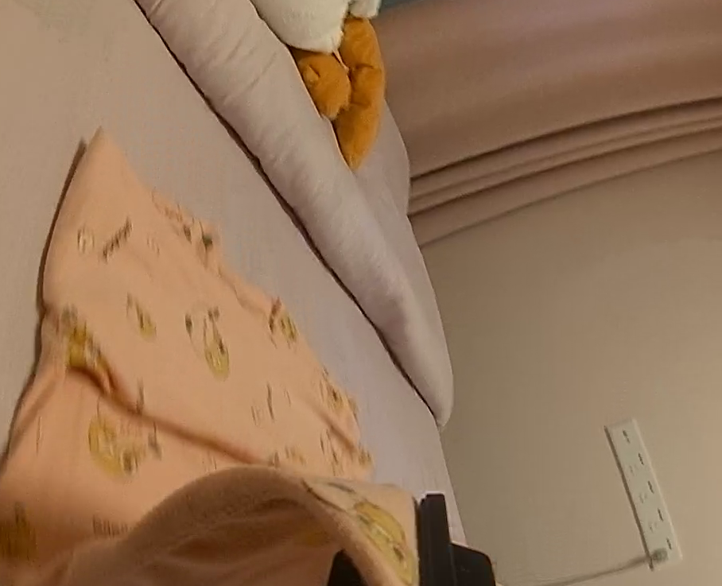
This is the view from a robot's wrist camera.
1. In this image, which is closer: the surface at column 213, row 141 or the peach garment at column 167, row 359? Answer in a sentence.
Between the surface at column 213, row 141 and the peach garment at column 167, row 359, the one closer to the camera is the peach garment at column 167, row 359.
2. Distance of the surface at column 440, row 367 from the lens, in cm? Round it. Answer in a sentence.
The camera is separated from the surface at column 440, row 367 by 87 centimetres.
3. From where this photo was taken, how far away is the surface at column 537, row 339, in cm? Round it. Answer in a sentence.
The camera is separated from the surface at column 537, row 339 by 137 centimetres.
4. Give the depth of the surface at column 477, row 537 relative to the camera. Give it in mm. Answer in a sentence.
From the lens, the surface at column 477, row 537 is about 1120 millimetres away.
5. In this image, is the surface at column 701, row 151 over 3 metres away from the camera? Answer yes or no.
no
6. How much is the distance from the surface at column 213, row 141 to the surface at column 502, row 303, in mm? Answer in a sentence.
Measured point to point, the surface at column 213, row 141 and the surface at column 502, row 303 are 1208 millimetres apart.
